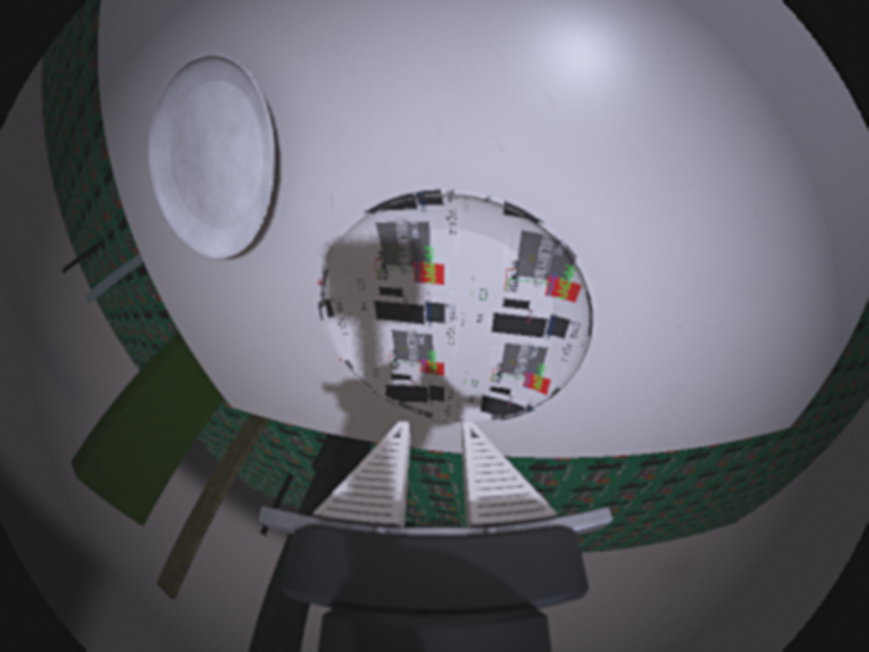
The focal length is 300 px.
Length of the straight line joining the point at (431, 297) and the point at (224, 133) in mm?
221 mm.
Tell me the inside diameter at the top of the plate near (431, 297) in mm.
216 mm.
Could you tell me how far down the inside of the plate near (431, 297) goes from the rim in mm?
14 mm.
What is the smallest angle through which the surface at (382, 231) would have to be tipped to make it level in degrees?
19°.
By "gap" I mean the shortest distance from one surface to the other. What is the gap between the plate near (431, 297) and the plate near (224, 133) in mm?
59 mm.
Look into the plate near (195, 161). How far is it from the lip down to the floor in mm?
15 mm.
